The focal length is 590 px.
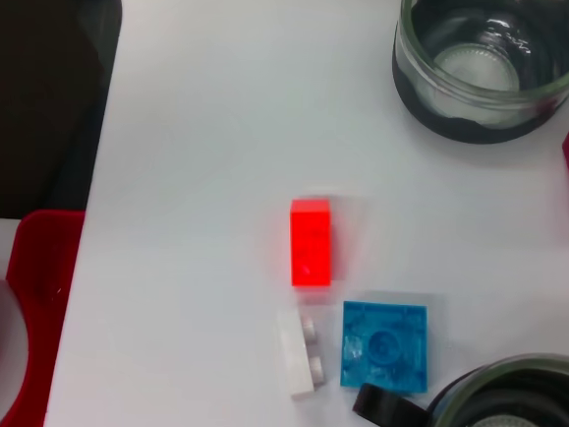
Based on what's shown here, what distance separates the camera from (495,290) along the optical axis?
0.786 ft

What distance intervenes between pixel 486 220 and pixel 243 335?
0.367 feet

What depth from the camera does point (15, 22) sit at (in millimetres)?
848

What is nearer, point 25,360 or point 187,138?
point 187,138

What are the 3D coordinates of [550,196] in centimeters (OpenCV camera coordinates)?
(11.2, -0.7, 25.1)

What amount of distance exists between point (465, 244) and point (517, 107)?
2.34 inches

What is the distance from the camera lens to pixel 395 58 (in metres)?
0.247

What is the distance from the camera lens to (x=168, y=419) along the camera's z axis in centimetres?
23.1

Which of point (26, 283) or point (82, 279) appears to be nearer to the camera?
point (82, 279)

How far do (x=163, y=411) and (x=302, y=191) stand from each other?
0.346 ft

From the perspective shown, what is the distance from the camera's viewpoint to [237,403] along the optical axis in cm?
23.2

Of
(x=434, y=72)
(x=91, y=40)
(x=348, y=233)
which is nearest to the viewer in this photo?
(x=434, y=72)

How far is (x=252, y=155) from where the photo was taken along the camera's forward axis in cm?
26.6

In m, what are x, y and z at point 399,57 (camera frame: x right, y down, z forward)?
(0.046, -0.062, 0.237)

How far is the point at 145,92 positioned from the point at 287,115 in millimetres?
68

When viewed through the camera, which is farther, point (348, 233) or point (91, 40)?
point (91, 40)

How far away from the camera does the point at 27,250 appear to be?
0.725m

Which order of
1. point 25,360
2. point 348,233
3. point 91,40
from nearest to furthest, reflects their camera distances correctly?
point 348,233 → point 25,360 → point 91,40

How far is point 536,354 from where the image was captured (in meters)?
0.230

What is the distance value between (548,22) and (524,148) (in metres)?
0.053

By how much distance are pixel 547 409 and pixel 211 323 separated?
0.425 ft

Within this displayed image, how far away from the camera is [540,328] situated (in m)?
0.234

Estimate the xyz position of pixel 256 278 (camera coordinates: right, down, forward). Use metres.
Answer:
(-0.011, 0.027, 0.248)
